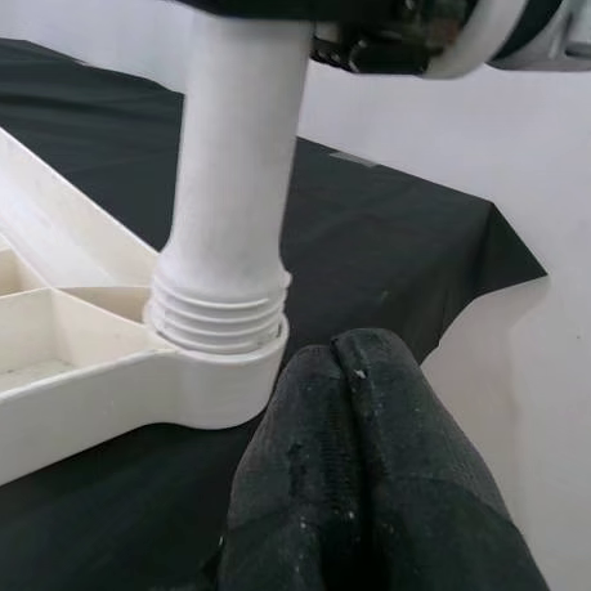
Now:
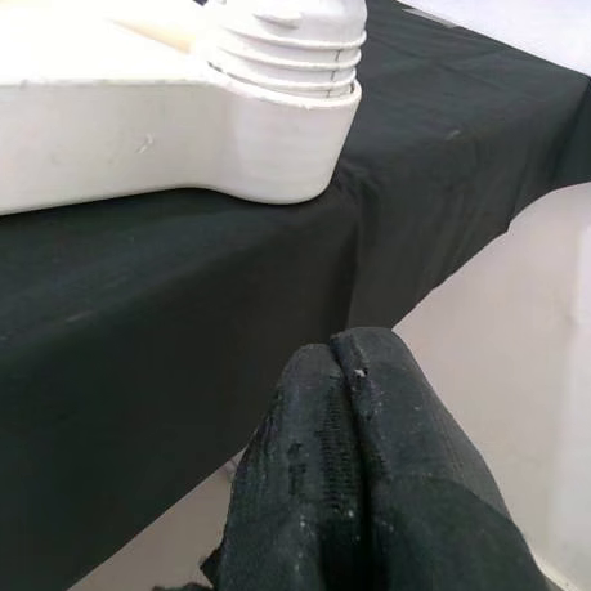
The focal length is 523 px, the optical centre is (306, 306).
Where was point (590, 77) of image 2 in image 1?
[491, 202]
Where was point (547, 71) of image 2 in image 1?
[455, 201]
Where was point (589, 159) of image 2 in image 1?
[502, 268]
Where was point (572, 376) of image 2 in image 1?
[525, 457]
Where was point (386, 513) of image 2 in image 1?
on the gripper
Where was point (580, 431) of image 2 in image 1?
[542, 509]
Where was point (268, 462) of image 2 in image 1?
on the gripper
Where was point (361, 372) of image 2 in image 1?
on the gripper
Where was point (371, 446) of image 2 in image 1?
on the gripper
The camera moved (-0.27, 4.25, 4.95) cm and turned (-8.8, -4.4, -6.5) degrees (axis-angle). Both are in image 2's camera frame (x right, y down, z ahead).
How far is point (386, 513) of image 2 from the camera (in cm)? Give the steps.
Match in image 1: it moves with the camera, so can't triangulate
Depth ≈ 5.9 cm
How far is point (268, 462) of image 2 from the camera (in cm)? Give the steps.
Match in image 1: it moves with the camera, so can't triangulate
Depth ≈ 6.5 cm
